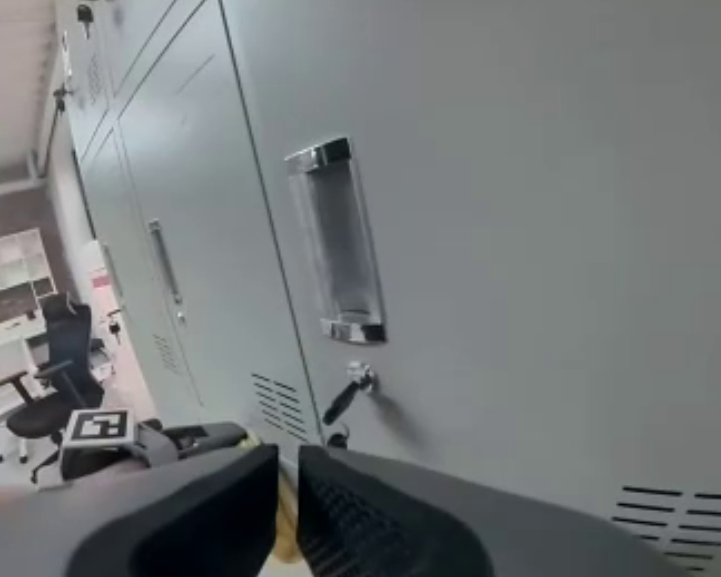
- If I'm looking through this camera, how far away is the spot at pixel <125, 174>?
- Maybe 36.4 centimetres.
- Which one is closer up, the spot at pixel <136, 397> or the spot at pixel <38, 263>?
- That's the spot at pixel <136, 397>.
- What's the length of the vector from the spot at pixel <537, 370> to the spot at pixel <30, 226>?
- I'd say 456.6 centimetres.
- Which is at a greater distance from the camera, the spot at pixel <30, 226> or the spot at pixel <223, 359>?
- The spot at pixel <30, 226> is further away.
- What's the range from the camera to the spot at pixel <292, 214>?
- The camera is 20.7 centimetres from the spot at pixel <292, 214>.
- At what distance from the camera does the spot at pixel <537, 370> appear?
- 13.9 centimetres, roughly.
- Distance from the spot at pixel <292, 214> to the spot at pixel <125, 174>?
- approx 32.6 centimetres
